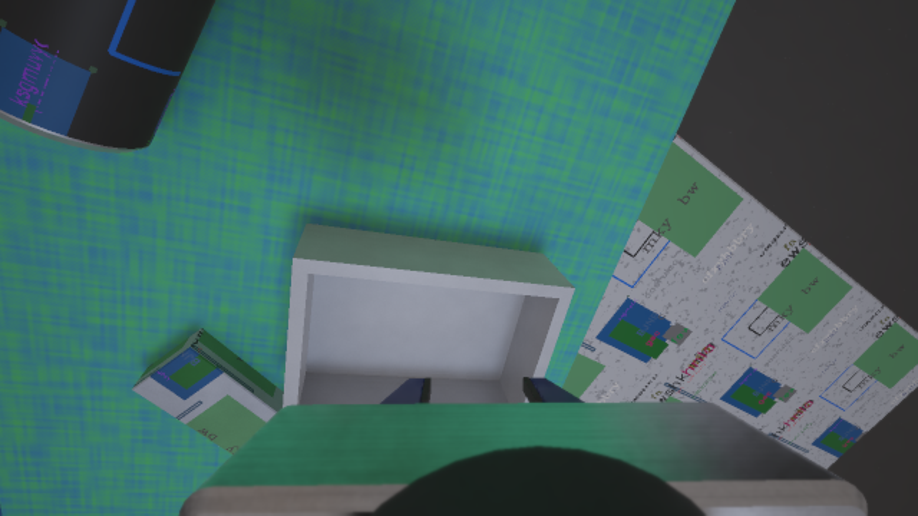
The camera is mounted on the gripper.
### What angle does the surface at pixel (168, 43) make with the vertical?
about 24 deg

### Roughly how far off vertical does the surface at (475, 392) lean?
about 0 deg

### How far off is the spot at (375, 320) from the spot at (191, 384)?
about 11.9 centimeters

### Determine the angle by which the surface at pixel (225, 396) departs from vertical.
about 90 deg

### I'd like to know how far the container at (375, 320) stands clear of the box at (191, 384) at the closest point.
about 1.6 centimeters

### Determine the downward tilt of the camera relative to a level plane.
about 63 deg

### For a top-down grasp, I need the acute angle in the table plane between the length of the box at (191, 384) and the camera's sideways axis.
about 56 deg

